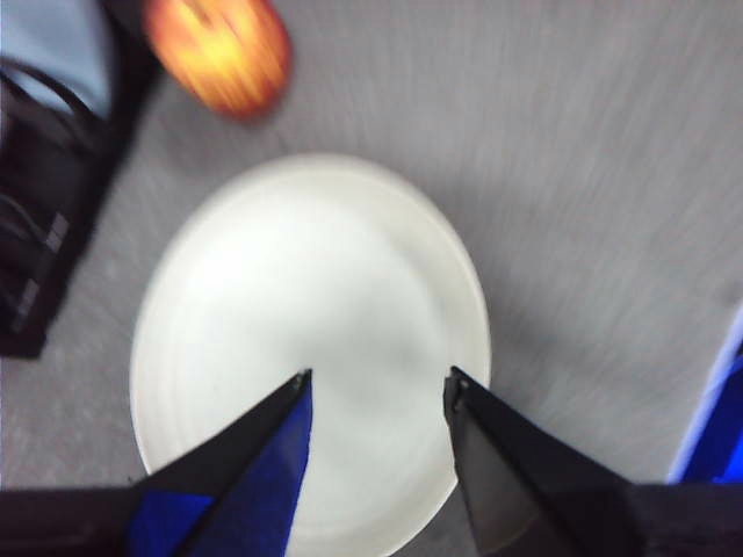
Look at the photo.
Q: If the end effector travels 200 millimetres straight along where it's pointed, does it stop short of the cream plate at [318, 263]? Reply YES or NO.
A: NO.
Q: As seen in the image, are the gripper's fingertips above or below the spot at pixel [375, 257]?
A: Below.
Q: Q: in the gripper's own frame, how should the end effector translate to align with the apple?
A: Left 82 millimetres / up 87 millimetres.
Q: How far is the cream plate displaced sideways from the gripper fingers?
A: Left 35 millimetres.
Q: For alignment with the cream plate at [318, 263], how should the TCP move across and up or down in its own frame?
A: Left 35 millimetres / down 23 millimetres.
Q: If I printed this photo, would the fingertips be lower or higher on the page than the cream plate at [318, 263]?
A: Lower.
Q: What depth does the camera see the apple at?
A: ~279 millimetres.
